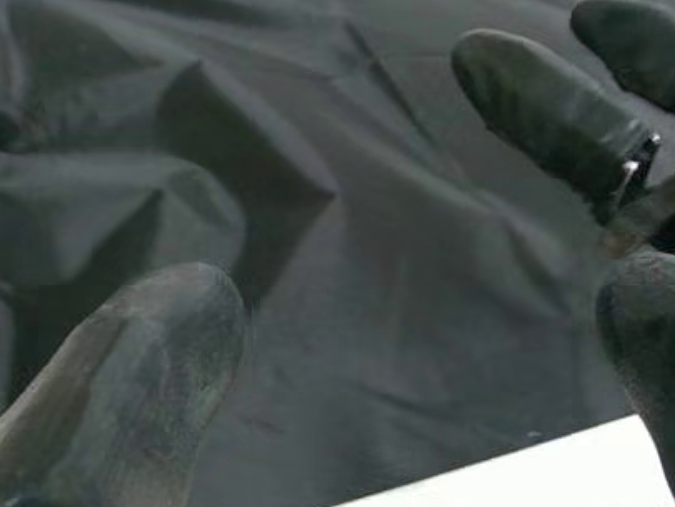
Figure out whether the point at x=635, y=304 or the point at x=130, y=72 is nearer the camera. point at x=635, y=304
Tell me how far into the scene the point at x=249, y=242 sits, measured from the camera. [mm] 279
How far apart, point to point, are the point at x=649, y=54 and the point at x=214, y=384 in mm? 171
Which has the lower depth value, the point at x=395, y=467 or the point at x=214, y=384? point at x=214, y=384
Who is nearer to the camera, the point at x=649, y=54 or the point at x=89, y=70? point at x=649, y=54
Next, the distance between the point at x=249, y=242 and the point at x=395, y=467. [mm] 116
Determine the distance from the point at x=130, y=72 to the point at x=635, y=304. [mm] 342
